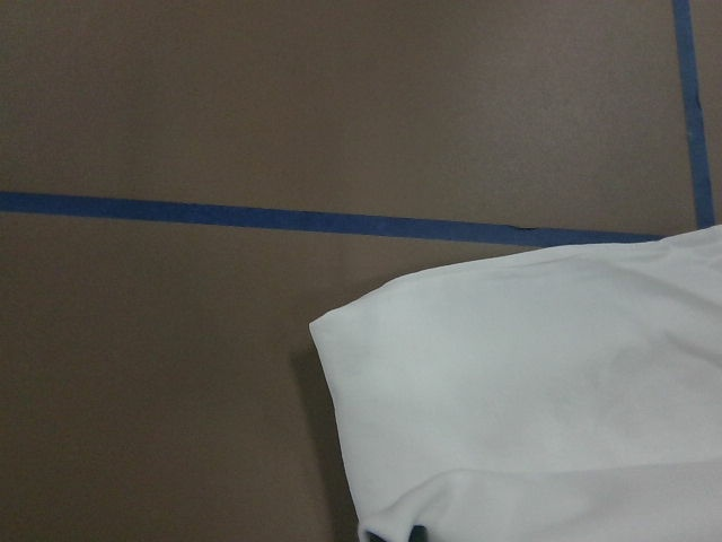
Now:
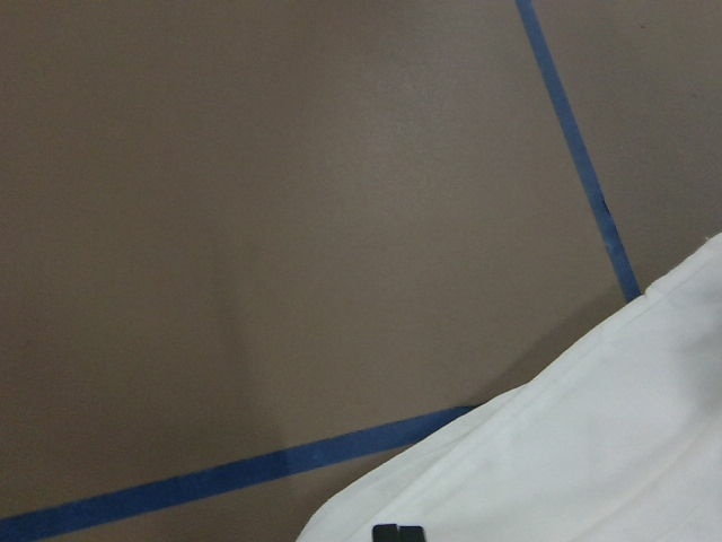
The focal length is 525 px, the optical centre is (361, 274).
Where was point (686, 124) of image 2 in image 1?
out of view
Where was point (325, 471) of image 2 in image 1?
[385, 234]
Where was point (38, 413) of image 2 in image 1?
[193, 136]
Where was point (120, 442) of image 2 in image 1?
[243, 170]
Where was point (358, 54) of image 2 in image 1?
out of view
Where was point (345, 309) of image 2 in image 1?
[433, 123]
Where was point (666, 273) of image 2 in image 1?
out of view
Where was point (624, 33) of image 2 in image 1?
out of view
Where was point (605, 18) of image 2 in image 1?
out of view
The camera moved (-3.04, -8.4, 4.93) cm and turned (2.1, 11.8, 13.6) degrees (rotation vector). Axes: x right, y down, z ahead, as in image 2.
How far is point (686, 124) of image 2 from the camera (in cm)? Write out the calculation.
In image 1: out of view, so can't triangulate
Estimated depth ≈ 29.3 cm
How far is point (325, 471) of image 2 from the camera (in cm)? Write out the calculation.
In image 1: (385, 234)
Lens distortion: small
Corrected for the turn = (385, 234) rotated by (-2.1, -11.8, -13.6) degrees = (269, 261)
Parallax in y = 261 − 471 = -210 px
Pixels from centre = 261 − 274 = -13 px
Depth = (focal length × move down − pixels from centre × move ahead) / parallax = (525 × (-8.4) − (-13) × 4.93) / (-210) = (-4410 − (-64.09)) / (-210) = -4345.91 / (-210) = 20.7 cm
